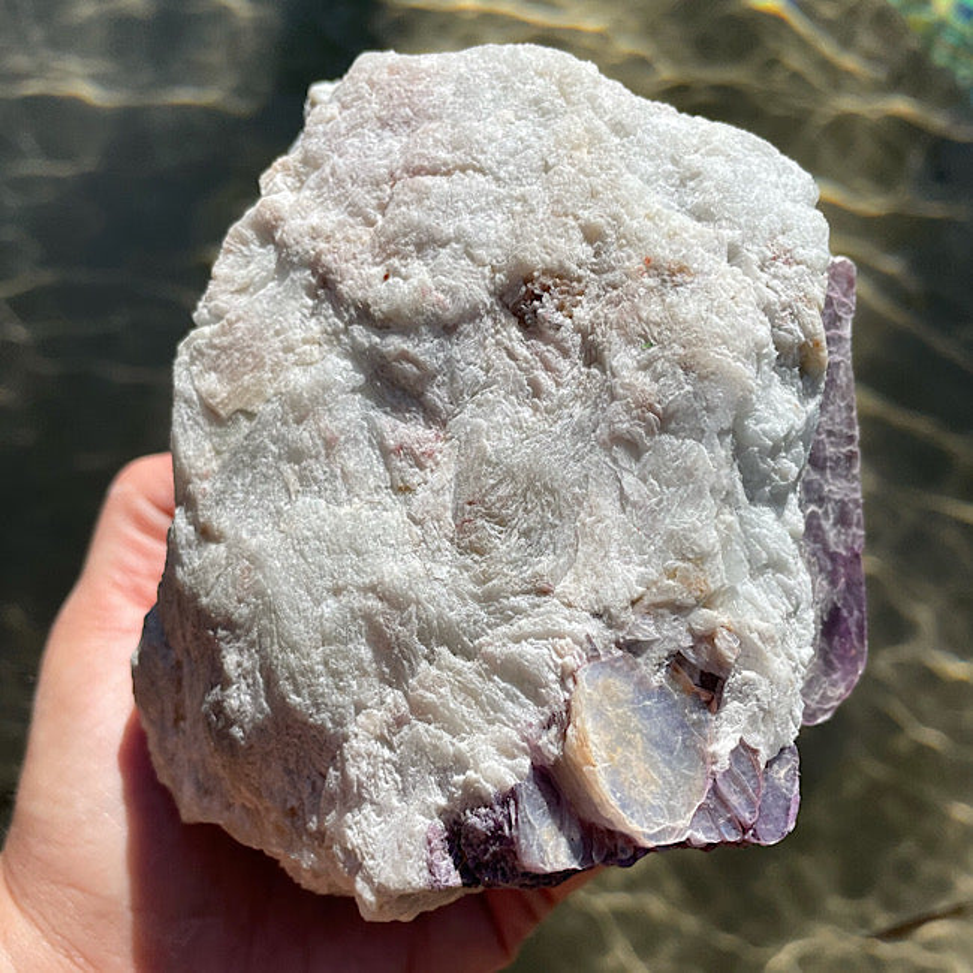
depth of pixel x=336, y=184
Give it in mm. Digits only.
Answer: 233
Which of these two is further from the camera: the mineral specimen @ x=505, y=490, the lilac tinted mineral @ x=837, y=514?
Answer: lilac tinted mineral
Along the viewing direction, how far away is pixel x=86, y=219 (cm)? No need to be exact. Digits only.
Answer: 37
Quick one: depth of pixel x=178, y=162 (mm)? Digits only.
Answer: 372
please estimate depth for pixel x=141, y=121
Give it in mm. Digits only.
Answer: 373
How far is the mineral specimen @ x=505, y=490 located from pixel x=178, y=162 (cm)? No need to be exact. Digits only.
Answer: 19
